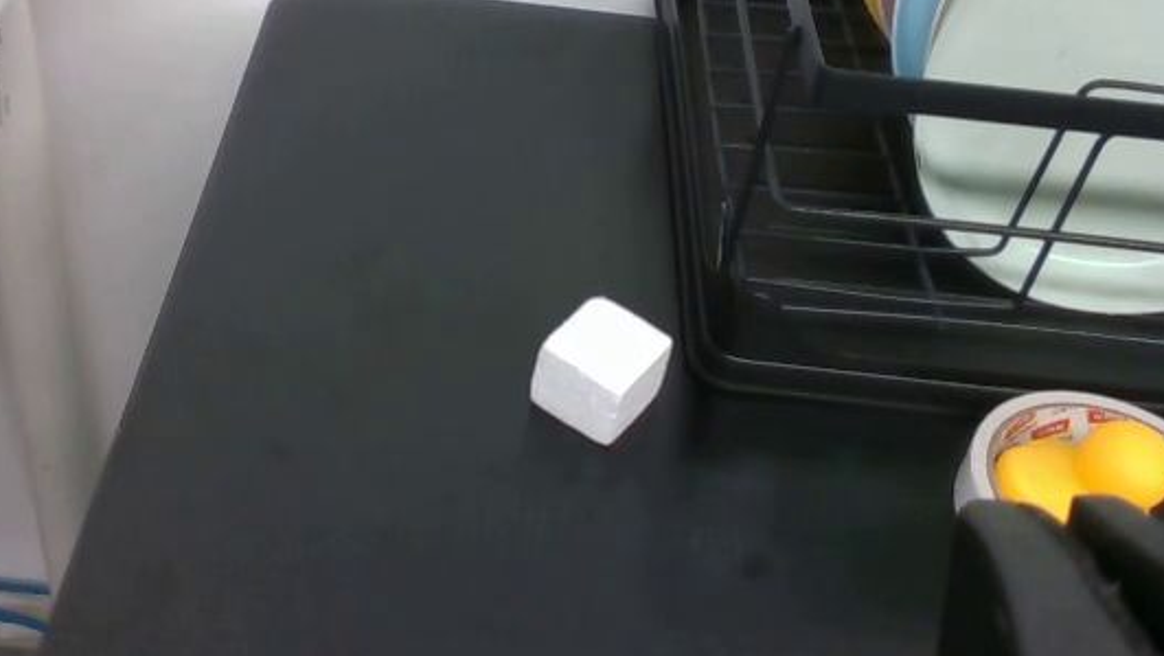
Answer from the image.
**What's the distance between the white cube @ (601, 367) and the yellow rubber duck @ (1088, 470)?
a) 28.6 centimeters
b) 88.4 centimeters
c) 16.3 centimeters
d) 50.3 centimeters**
c

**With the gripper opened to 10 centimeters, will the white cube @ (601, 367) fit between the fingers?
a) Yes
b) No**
a

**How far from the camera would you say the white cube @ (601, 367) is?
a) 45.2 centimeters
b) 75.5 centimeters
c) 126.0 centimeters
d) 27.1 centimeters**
a

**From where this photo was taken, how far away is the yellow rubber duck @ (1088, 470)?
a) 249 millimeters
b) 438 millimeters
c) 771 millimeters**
b

